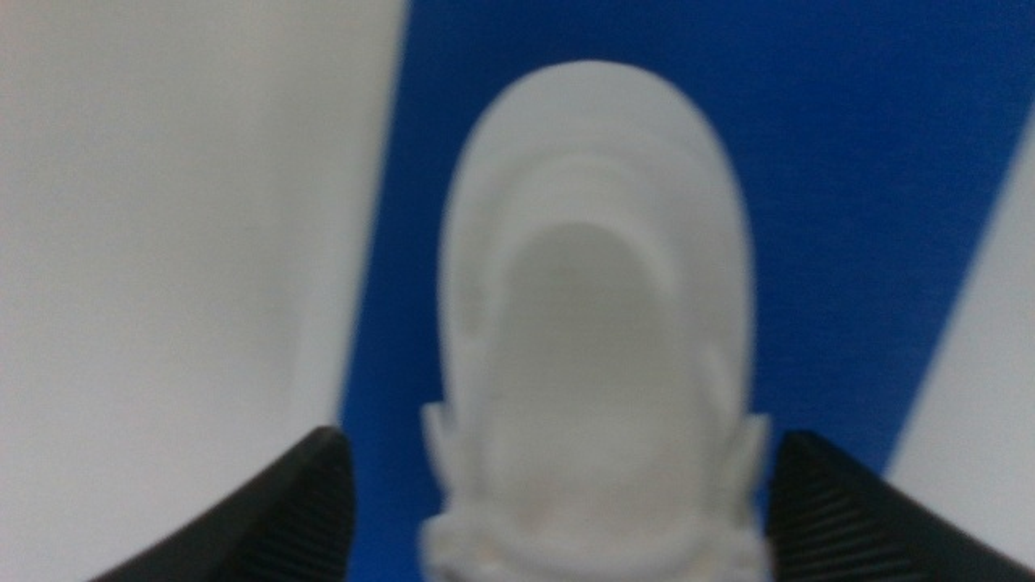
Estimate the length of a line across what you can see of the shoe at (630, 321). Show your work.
Actual size ≈ 6.2 cm
Endpoints: (440, 321), (752, 321)
Apparent size = 752 − 440 = 312 px
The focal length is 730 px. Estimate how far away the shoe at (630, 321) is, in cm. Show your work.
Distance from the camera = focal length × actual size ÷ apparent size = 730 × 6.2 ÷ 312 = 14.5 cm
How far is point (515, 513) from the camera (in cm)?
14.0
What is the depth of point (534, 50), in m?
0.137
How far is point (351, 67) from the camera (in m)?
0.139
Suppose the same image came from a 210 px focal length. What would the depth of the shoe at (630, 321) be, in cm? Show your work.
Distance from the camera = focal length × actual size ÷ apparent size = 210 × 6.2 ÷ 312 = 4.2 cm
